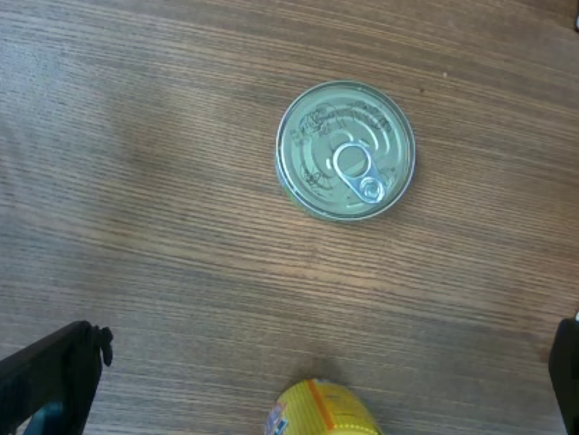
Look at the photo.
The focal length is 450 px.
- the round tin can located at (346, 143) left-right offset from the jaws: right: 1.1cm
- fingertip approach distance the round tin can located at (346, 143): 15.6cm
